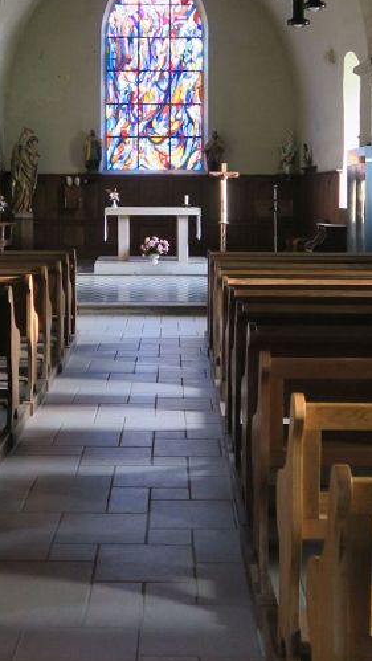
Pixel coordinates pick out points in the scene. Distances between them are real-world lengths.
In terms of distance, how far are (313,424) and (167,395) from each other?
417 cm

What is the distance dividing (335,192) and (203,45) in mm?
5179

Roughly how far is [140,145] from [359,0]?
7958 millimetres

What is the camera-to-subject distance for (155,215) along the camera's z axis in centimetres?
1787

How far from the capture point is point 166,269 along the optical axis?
53.0ft

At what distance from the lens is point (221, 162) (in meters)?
19.6

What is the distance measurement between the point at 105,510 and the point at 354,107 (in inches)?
475

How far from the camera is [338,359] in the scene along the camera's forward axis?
341cm

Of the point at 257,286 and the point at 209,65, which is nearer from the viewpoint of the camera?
the point at 257,286

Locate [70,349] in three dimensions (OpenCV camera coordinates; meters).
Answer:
(-1.01, 0.15, 8.99)

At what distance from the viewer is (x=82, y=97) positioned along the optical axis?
64.0 ft

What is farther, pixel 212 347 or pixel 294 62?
pixel 294 62

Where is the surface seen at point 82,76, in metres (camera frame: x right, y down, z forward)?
(-2.02, -4.97, 19.44)

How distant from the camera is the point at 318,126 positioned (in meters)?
17.7

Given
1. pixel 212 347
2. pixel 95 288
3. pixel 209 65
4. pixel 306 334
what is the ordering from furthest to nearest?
pixel 209 65 → pixel 95 288 → pixel 212 347 → pixel 306 334

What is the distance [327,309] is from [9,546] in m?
1.94

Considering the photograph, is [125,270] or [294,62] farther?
[294,62]

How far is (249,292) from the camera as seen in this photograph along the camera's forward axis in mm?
5952

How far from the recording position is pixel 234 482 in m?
4.92

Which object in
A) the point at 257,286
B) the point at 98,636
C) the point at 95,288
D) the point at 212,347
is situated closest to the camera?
the point at 98,636

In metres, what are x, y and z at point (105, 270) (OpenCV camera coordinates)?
(-1.25, -0.93, 15.79)

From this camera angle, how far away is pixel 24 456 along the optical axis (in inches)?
212

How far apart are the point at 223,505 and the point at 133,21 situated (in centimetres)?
1648
